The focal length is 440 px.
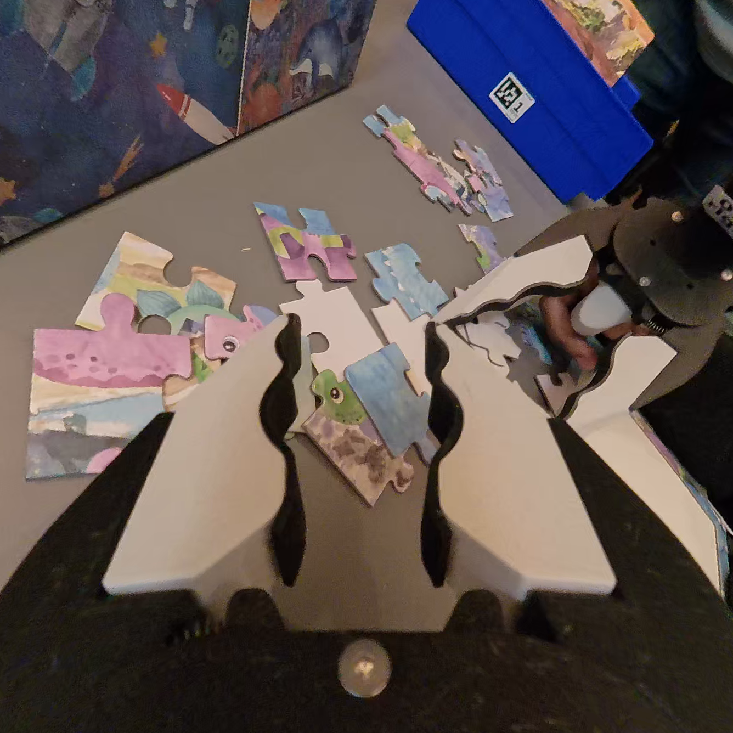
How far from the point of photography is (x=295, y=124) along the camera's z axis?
0.272 metres

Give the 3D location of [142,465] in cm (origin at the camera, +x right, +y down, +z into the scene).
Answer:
(-4.1, 1.8, 8.1)

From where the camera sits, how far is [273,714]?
4.6 cm

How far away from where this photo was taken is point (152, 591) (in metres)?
0.062

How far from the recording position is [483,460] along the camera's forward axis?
0.082 meters

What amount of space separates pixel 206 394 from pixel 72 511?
0.111ft

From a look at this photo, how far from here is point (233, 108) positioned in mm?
216

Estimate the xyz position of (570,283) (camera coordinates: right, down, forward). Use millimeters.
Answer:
(114, -46, 244)

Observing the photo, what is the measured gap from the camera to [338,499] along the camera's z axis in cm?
17.7

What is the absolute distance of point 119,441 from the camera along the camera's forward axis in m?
0.140

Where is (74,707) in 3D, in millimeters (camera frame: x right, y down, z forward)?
(-33, 38, 50)

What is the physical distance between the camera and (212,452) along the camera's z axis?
0.084m

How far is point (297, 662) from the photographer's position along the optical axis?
0.051 metres
